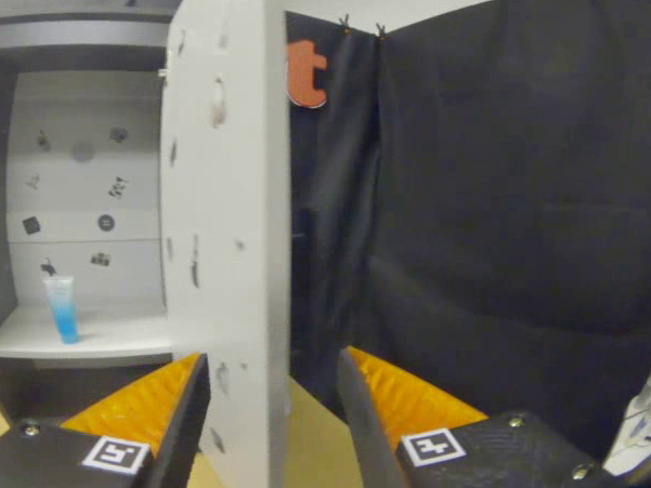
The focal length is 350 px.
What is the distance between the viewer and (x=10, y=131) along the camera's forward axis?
20.36 inches

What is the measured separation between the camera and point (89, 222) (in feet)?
2.154

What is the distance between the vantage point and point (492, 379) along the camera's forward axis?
86.8 centimetres

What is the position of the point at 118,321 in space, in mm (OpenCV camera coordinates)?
(-401, 188, 603)

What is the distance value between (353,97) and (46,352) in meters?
1.190

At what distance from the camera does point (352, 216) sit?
121.7cm

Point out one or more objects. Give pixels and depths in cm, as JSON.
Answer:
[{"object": "white shelf", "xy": [113, 343], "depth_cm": 50.5}]

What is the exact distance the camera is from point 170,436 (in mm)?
80

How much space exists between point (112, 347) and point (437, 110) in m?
1.074

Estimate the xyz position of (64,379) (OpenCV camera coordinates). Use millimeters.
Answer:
(-620, 408, 640)

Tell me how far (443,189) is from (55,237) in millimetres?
1026

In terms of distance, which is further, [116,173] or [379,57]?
[379,57]

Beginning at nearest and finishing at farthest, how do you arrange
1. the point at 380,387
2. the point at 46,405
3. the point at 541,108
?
the point at 380,387
the point at 46,405
the point at 541,108

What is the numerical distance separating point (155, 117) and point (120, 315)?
52.7 cm

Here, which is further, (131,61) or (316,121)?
(316,121)

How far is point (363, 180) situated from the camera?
1.207 metres

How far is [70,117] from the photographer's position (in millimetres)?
601

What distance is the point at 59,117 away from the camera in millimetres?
584
